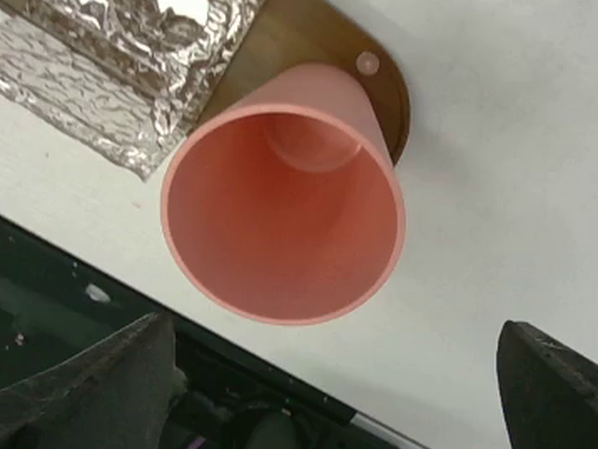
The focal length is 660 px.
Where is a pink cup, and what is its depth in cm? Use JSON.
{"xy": [284, 206], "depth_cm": 32.7}
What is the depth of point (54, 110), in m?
0.268
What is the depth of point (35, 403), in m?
0.091
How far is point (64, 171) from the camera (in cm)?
40.0
